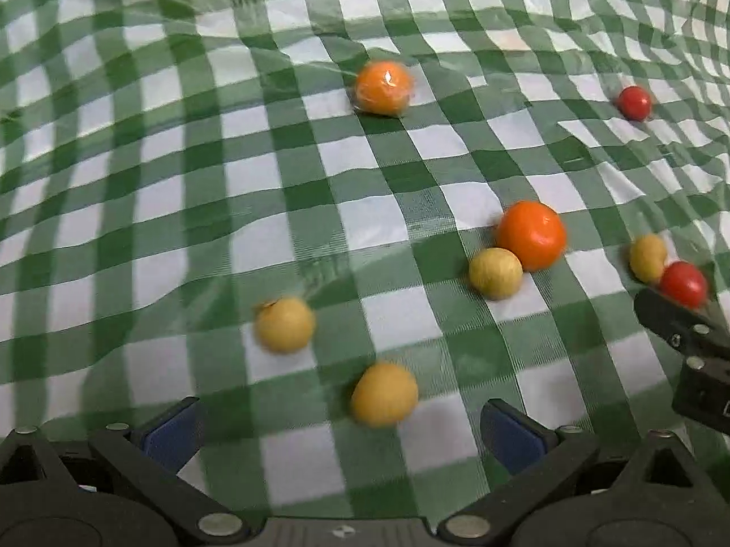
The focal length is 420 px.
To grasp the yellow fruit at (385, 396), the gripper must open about 1.0 inches.
